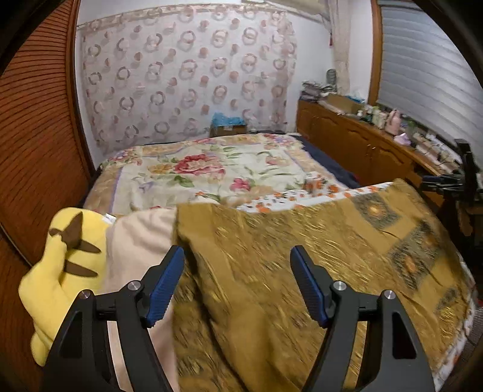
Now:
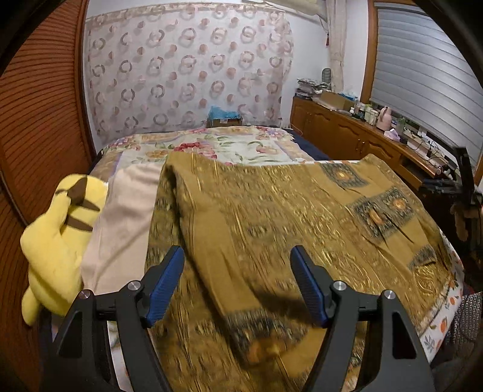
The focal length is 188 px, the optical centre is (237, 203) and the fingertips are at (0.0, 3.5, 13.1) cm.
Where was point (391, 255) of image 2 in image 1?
[422, 307]
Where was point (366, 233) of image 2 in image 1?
[402, 287]
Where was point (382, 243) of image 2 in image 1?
[415, 293]
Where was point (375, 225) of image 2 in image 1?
[410, 275]
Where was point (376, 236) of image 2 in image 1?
[411, 287]
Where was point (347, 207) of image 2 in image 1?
[385, 257]
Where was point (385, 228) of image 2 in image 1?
[418, 275]
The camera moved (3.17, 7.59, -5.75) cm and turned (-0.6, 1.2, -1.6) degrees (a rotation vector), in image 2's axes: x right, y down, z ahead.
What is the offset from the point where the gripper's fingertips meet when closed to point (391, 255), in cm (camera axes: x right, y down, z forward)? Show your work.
Match in image 1: (422, 307)
Lens distortion: too large to triangulate
Depth by eye ≈ 19.3 cm
Right of the camera ≈ 22.1 cm
Down from the camera ≈ 7.5 cm
From the fingertips = (right, down, depth) − fingertips = (22.1, 7.5, 19.3) − (0.0, 3.5, 13.1) = (22.1, 4.0, 6.2) cm
Between the fingers? no
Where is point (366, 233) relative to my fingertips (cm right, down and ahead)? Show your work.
Match in image 1: (402, 287)
Lens distortion: too large to triangulate
Depth by eye ≈ 22.5 cm
Right of the camera ≈ 19.0 cm
Down from the camera ≈ 4.5 cm
From the fingertips = (right, down, depth) − fingertips = (19.0, 4.5, 22.5) − (0.0, 3.5, 13.1) = (19.0, 1.0, 9.4) cm
Between the fingers? no
